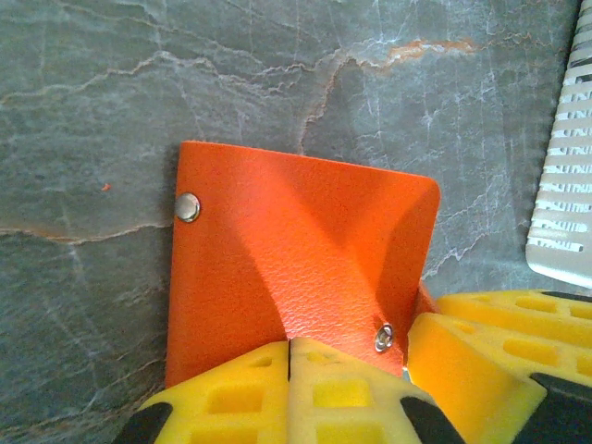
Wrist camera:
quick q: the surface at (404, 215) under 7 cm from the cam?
No.

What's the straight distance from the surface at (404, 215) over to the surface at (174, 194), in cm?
It comes to 6.3 cm.

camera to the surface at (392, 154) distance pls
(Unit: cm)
Approximately 12.7 cm.

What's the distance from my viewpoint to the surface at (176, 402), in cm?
Looks like 6.3 cm.

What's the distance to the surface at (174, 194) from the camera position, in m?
About 0.085 m.

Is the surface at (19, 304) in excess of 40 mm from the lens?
Yes.

